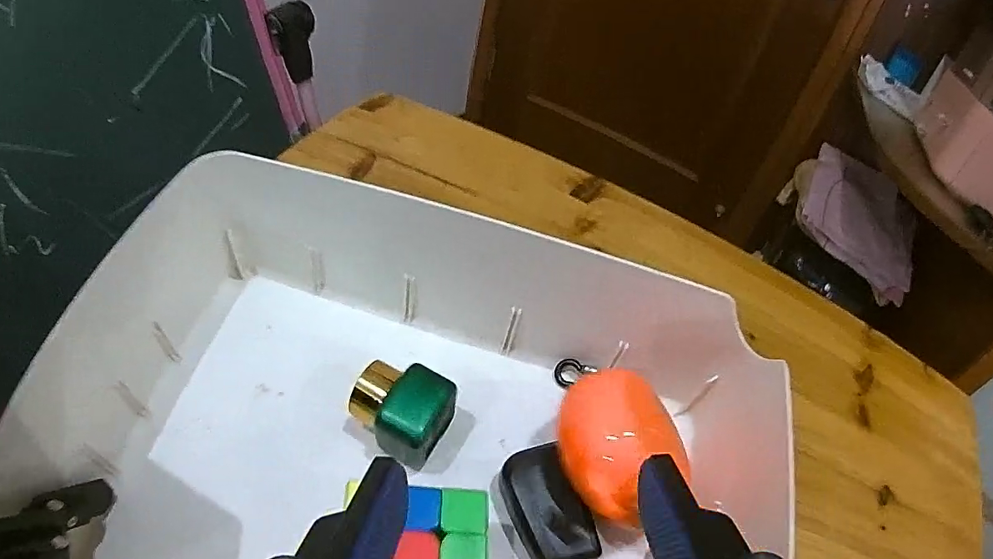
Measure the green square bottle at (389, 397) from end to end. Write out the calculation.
True size ~ 4.6 cm
Endpoints: (359, 378), (442, 432)
Size in the image = sqrt((442 - 359)**2 + (432 - 378)**2) = 99 px
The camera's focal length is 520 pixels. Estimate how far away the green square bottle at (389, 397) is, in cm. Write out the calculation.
Depth = focal length * true size / size in the image = 520 * 4.6 / 99 = 24.2 cm
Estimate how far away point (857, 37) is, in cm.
80.1
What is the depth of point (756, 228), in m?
1.26
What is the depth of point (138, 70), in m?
0.34
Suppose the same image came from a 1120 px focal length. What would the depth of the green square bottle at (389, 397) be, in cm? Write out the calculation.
Depth = focal length * true size / size in the image = 1120 * 4.6 / 99 = 52.0 cm
